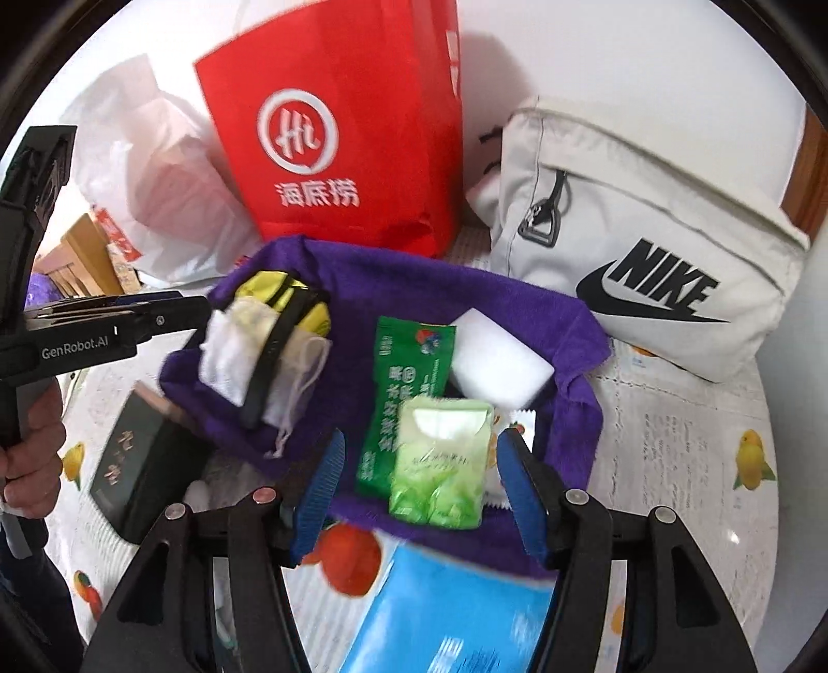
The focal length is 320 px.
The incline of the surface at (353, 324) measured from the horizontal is 1°.
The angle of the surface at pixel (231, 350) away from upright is 66°.
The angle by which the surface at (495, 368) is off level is 5°.
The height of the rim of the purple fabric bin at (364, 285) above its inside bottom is 3.4cm.
